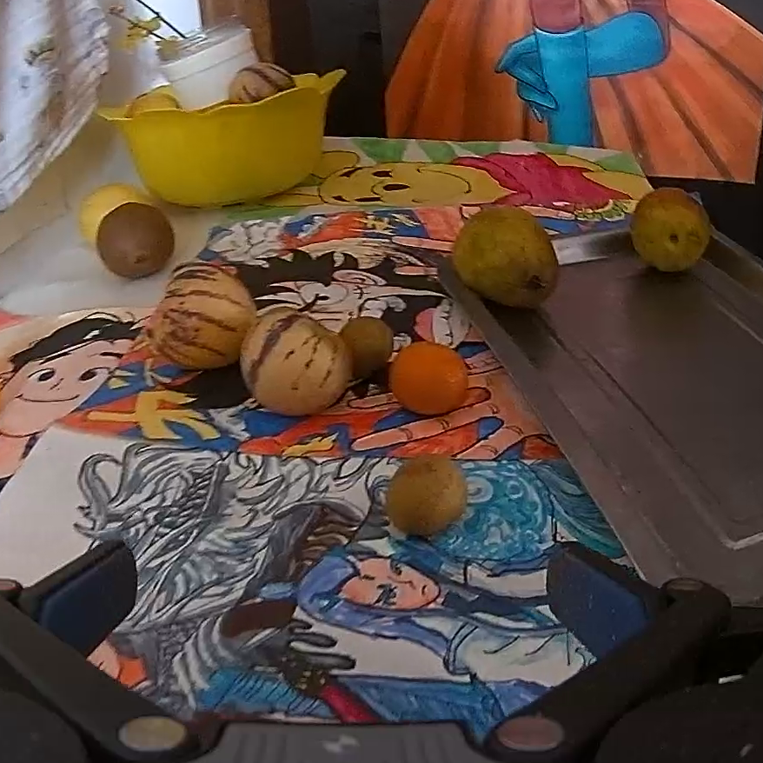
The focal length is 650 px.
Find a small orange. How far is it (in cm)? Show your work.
Pixel: (425, 373)
Endpoints: (388, 378), (467, 378)
Apparent span = 467 - 388 = 79 px
True span ≈ 3.4 cm
Distance from the camera = focal length * true span / apparent span = 650 * 3.4 / 79 = 28.0 cm
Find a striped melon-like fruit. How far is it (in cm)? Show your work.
Pixel: (198, 326)
Endpoints: (179, 365), (228, 273)
Apparent span = sqrt((228 - 179)^2 + (365 - 273)^2) = 104 px
True span ≈ 5.0 cm
Distance from the camera = focal length * true span / apparent span = 650 * 5.0 / 104 = 31.2 cm
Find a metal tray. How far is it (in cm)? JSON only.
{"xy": [676, 388], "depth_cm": 27.4}
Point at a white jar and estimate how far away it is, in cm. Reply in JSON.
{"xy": [203, 63], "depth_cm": 47.0}
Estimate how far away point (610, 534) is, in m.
0.209
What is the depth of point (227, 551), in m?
0.216
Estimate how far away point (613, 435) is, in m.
0.252
